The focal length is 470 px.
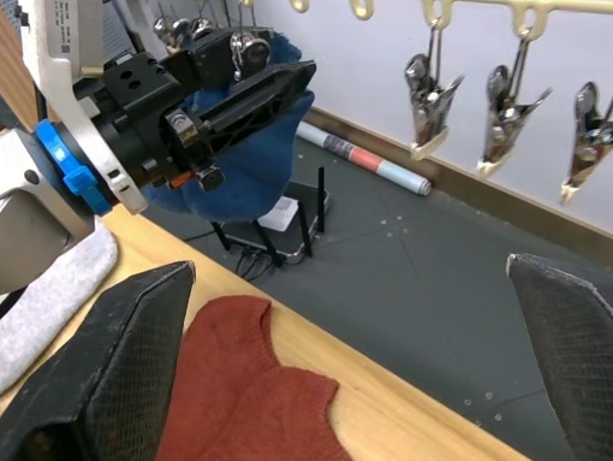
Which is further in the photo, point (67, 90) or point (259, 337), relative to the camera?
point (259, 337)

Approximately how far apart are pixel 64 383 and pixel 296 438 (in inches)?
11.58

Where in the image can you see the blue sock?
[244,147]

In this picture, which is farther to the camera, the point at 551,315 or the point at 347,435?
the point at 347,435

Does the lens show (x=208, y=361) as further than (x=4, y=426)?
Yes

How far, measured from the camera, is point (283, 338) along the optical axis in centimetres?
38.5

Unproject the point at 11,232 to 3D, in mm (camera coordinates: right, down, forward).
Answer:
(-123, 1, 199)

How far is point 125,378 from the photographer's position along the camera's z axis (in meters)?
0.07

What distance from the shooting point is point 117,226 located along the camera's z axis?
1.546 ft

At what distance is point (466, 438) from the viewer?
0.32m

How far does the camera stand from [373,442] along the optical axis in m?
0.33

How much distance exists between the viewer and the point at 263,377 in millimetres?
358

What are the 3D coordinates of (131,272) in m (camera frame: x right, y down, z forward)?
(-0.159, 0.038, 0.435)

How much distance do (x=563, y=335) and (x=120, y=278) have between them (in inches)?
16.16

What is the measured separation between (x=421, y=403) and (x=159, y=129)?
0.26 meters

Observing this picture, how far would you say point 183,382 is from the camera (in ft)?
1.19

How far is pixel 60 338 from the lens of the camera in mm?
402
